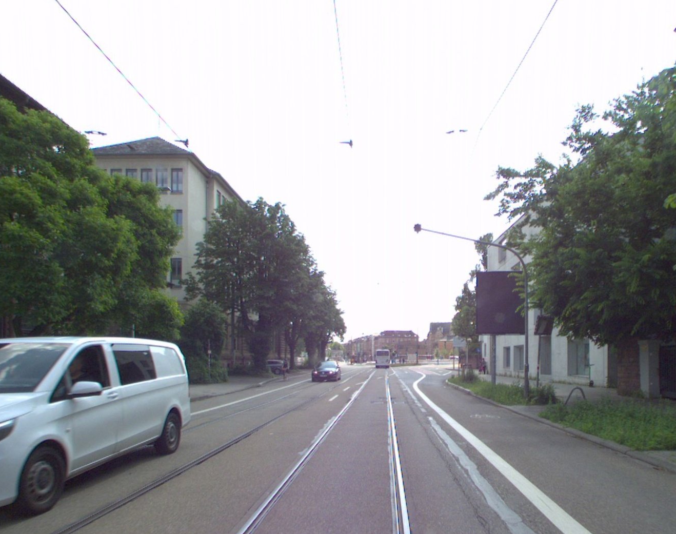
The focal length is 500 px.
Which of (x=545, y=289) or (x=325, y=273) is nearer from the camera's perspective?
(x=545, y=289)

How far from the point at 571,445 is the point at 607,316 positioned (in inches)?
283

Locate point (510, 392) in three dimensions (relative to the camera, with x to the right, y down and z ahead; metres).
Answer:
(6.66, 4.74, 18.19)

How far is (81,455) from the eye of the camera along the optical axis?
5.68m

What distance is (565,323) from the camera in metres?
19.2

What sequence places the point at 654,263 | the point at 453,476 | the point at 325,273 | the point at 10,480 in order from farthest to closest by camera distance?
the point at 325,273, the point at 654,263, the point at 453,476, the point at 10,480

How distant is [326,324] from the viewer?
73.6m

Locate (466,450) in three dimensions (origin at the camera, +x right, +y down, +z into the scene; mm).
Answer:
(2160, 3032, 7831)

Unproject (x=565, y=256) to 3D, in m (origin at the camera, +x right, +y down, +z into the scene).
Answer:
(7.31, -0.31, 15.75)

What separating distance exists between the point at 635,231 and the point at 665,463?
10.2 m

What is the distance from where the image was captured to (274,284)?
42413 millimetres

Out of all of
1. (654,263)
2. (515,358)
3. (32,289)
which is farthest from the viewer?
(515,358)

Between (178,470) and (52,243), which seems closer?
(178,470)

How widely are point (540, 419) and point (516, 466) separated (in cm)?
630

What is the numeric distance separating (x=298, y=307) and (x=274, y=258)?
456 centimetres

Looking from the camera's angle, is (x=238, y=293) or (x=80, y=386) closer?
(x=80, y=386)

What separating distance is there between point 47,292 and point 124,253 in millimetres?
3702

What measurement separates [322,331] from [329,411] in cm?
5882

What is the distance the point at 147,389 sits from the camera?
7.42 metres

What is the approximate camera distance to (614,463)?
265 inches

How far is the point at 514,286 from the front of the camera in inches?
949

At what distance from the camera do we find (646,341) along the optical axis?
53.2 feet

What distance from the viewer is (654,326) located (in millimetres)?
16323
